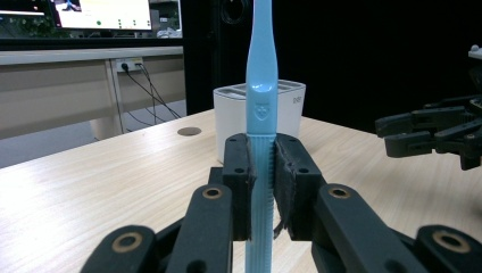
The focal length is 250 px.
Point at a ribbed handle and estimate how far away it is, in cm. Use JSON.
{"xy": [262, 188], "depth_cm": 10.0}
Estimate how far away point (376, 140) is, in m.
0.49
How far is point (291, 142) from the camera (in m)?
0.09
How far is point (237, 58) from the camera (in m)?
1.34
